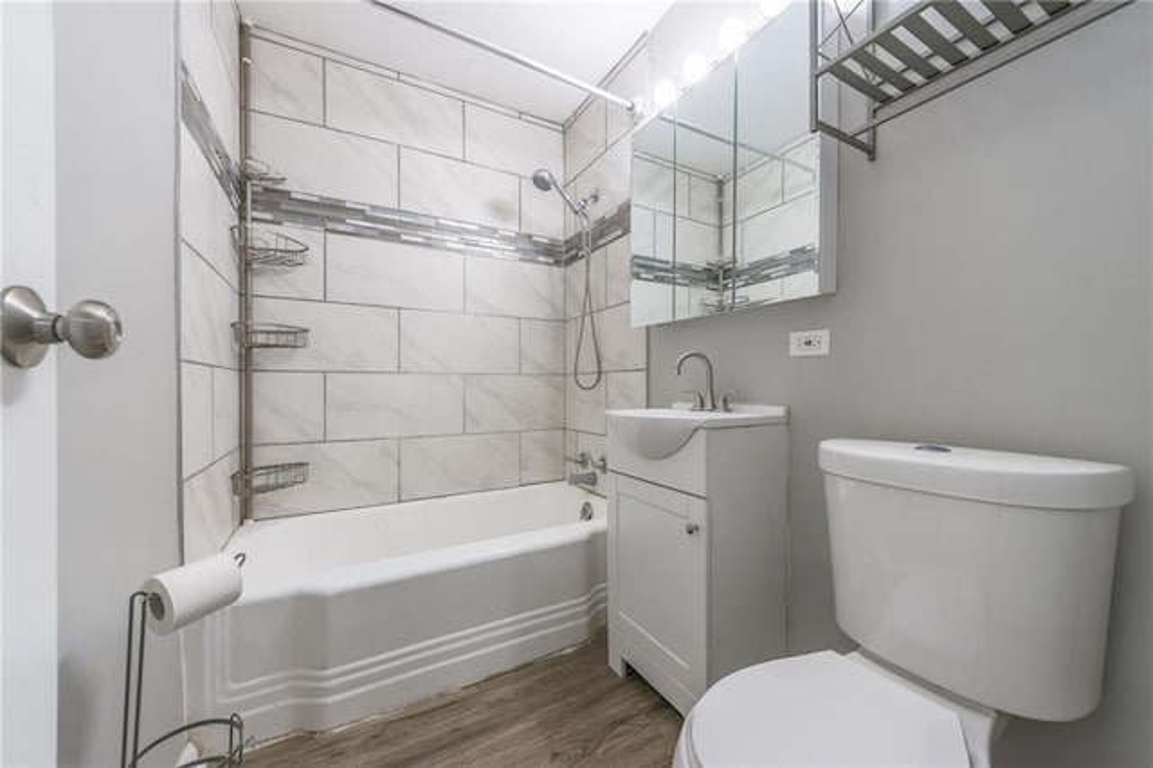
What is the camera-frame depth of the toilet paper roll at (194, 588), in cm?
80.2
